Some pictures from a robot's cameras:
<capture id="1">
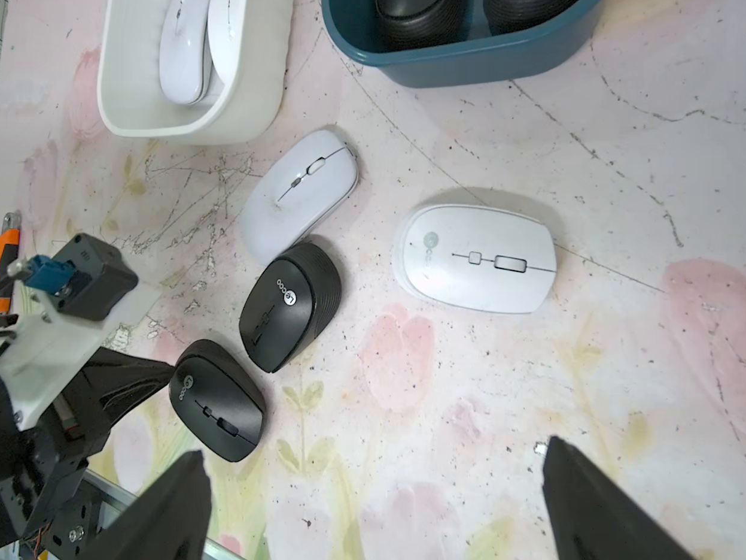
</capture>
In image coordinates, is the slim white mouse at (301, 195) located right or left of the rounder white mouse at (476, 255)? left
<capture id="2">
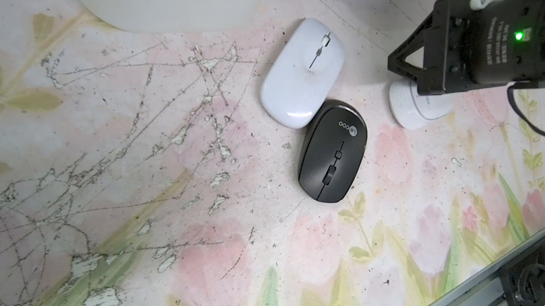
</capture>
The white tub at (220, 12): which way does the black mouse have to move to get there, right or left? left
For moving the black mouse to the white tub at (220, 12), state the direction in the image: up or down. up
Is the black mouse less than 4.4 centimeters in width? nope
